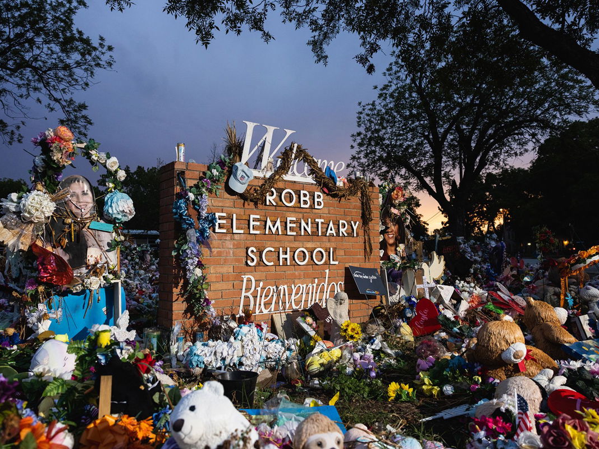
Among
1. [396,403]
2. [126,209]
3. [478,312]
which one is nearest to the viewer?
[396,403]

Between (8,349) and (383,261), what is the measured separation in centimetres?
566

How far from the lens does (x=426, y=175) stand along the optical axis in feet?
66.0

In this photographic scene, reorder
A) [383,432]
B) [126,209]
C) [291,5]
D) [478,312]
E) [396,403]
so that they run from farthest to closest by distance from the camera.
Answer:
[291,5] → [478,312] → [126,209] → [396,403] → [383,432]

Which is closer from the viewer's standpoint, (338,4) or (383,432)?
(383,432)

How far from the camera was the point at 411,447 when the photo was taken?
7.60ft

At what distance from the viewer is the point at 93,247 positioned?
166 inches

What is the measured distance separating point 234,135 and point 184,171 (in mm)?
851

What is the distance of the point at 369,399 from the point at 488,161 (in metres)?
18.4

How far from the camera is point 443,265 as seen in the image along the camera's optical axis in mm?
8302

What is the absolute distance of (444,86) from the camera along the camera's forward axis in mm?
8224

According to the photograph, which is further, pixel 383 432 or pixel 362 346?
pixel 362 346

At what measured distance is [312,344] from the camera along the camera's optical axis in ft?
15.2

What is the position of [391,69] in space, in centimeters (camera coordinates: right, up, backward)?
(454, 772, -1979)

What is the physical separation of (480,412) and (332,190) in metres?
3.83

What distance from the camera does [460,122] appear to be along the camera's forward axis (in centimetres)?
1823

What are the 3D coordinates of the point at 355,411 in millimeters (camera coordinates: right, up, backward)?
(466, -1556, -3305)

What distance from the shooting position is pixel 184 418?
163 cm

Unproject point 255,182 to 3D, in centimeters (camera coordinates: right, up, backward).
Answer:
(-58, 54, -516)

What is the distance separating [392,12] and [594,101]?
508 inches

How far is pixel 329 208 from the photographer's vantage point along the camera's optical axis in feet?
19.7

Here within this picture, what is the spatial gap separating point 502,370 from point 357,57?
716 centimetres

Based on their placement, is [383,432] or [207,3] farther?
[207,3]
